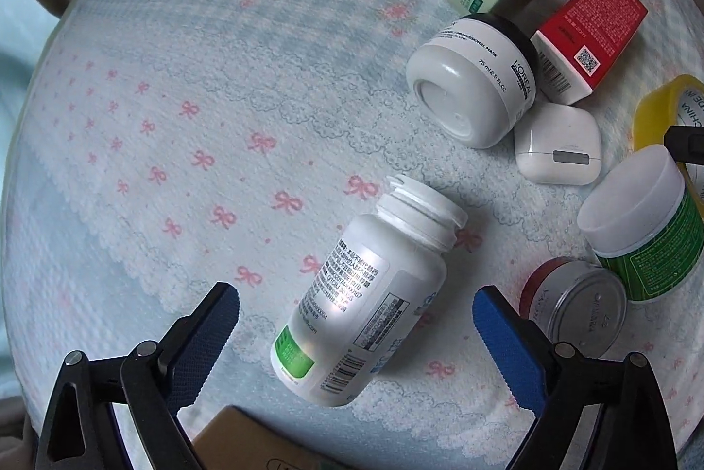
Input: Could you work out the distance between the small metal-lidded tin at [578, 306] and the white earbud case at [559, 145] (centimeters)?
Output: 7.9 centimeters
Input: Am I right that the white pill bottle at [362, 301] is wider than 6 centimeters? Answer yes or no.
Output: no
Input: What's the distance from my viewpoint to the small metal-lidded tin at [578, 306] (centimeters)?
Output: 10.5 centimeters
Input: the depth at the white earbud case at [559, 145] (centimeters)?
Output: 12.4 centimeters
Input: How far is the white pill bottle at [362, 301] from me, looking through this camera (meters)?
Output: 0.106 meters
